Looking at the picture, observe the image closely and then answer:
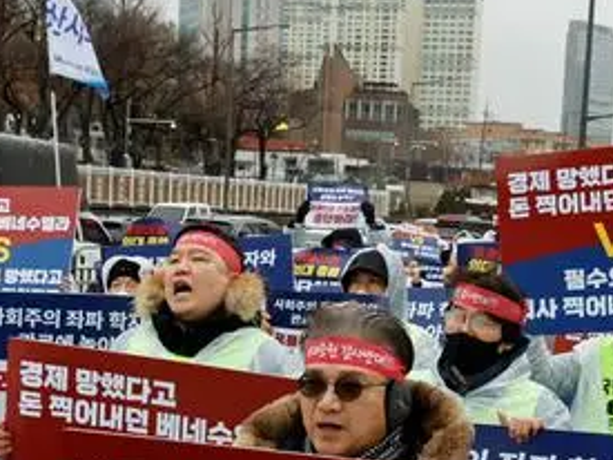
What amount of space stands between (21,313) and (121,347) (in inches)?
51.2

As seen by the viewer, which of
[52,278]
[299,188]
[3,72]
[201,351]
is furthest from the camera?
[299,188]

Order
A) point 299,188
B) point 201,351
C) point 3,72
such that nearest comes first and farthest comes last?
point 201,351
point 3,72
point 299,188

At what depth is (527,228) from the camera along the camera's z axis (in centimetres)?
603

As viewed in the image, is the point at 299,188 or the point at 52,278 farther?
the point at 299,188

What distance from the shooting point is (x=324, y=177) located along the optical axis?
202 feet

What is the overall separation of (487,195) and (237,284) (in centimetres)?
7025

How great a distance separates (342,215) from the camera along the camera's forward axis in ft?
64.2

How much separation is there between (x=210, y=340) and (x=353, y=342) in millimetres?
2264

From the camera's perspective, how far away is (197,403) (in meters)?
4.63

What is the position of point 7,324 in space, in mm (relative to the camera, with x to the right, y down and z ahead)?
(-1386, 441, 6798)

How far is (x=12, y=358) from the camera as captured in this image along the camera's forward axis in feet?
16.5

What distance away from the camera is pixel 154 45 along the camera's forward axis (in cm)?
5989

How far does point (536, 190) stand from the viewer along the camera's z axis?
608 centimetres

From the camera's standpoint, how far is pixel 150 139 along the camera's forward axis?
6937 cm

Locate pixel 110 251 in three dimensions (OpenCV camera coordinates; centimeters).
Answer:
(-187, 21, 1398)

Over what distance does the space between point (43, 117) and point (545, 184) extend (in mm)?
55893

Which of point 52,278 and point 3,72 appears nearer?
point 52,278

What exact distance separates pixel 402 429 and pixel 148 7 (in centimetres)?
5852

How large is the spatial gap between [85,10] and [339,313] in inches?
2024

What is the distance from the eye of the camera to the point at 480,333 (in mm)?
5533

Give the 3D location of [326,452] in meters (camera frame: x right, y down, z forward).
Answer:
(0.04, 0.49, 3.21)
